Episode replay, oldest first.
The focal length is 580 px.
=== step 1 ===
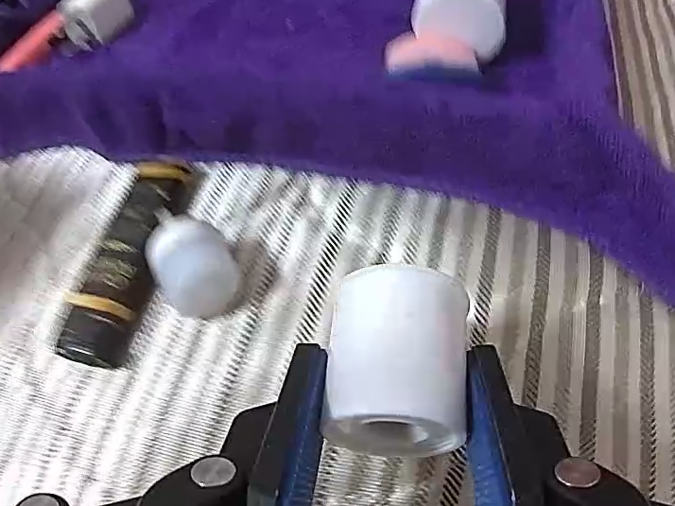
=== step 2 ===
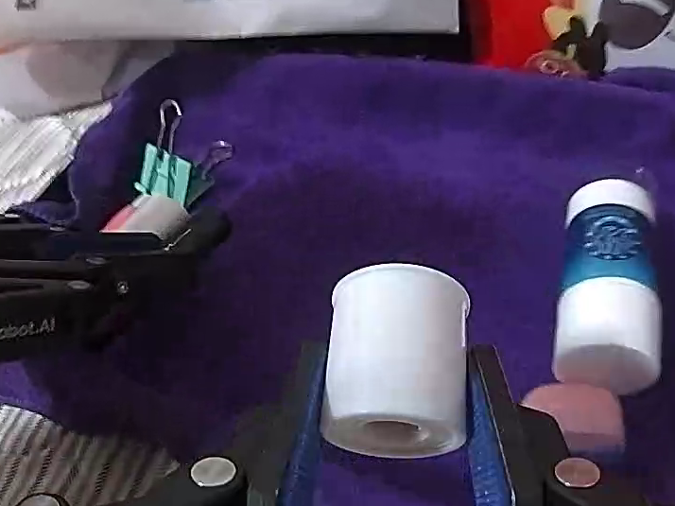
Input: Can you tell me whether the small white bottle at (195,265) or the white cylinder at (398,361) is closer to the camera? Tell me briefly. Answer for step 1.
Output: The white cylinder.
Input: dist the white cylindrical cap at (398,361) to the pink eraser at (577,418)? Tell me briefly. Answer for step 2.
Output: Roughly 93 millimetres.
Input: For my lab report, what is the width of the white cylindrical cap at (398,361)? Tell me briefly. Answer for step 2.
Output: Around 26 millimetres, I'd say.
